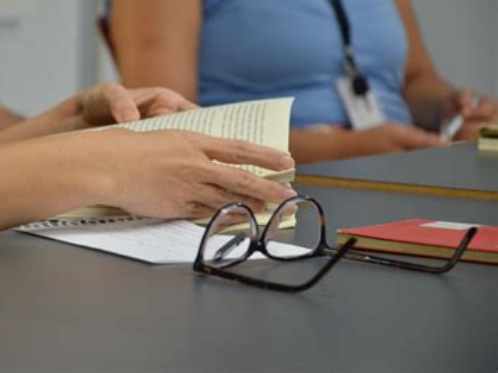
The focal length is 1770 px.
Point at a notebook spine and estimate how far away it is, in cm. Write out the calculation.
Position in the image: (74, 222)
Opposite edges: (18, 228), (140, 217)
Size in pixels = √((140 - 18)² + (228 - 217)²) = 122 px
Real size ≈ 9.8 cm
Depth = focal length · real size / size in pixels = 1770 · 9.8 / 122 = 142.2 cm
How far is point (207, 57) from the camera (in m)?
2.465
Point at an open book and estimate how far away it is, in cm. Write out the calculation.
Position in the image: (218, 126)
Opposite edges: (53, 218), (291, 104)
Size in pixels = √((291 - 53)² + (218 - 104)²) = 264 px
Real size ≈ 22.1 cm
Depth = focal length · real size / size in pixels = 1770 · 22.1 / 264 = 148.2 cm
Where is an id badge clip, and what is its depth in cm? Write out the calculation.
Position in the image: (360, 102)
Opposite edges: (344, 76), (374, 126)
Size in pixels = √((374 - 344)² + (126 - 76)²) = 58 px
Real size ≈ 8.1 cm
Depth = focal length · real size / size in pixels = 1770 · 8.1 / 58 = 247.2 cm
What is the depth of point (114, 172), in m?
1.330
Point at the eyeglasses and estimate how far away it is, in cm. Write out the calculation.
Position in the image: (288, 243)
Opposite edges: (202, 240), (462, 252)
Size in pixels = √((462 - 202)² + (252 - 240)²) = 260 px
Real size ≈ 19.2 cm
Depth = focal length · real size / size in pixels = 1770 · 19.2 / 260 = 130.7 cm
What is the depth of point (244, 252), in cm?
129.9
